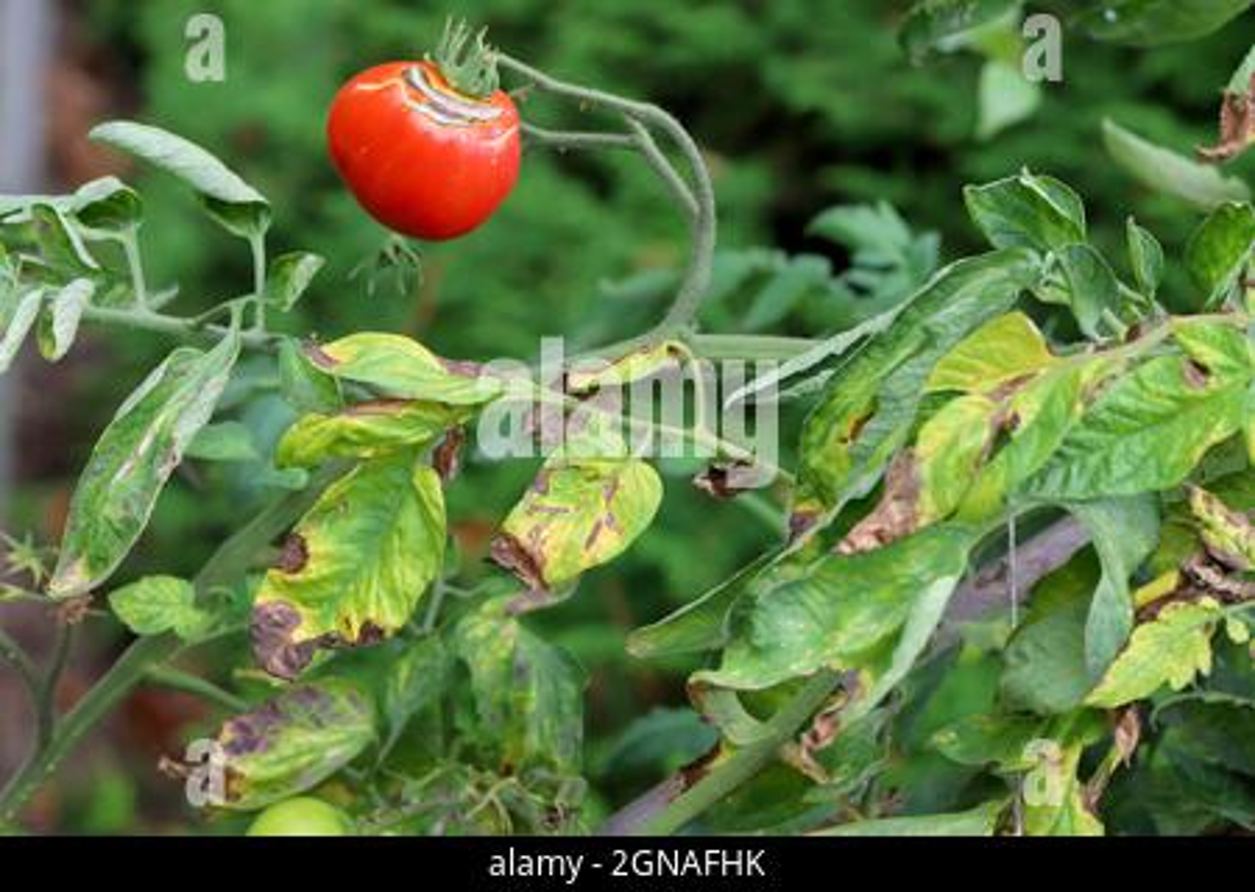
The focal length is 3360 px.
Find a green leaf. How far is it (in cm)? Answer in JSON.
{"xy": [838, 609], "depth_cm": 96.3}
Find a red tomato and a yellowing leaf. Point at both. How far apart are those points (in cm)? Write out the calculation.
Red tomato: at (422, 149), depth ≈ 116.4 cm
Yellowing leaf: at (352, 564), depth ≈ 102.7 cm
Gap across the image ≈ 14.0 cm
Depth gap = 116.4 − 102.7 = 13.7 cm
Total distance = √(gap across the image² + depth gap²) = √(14.0² + 13.7²) = 19.6 cm
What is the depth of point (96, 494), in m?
1.018
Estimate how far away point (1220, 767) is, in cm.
117.9
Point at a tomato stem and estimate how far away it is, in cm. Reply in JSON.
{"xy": [662, 165], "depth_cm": 111.0}
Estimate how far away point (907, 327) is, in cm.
99.5
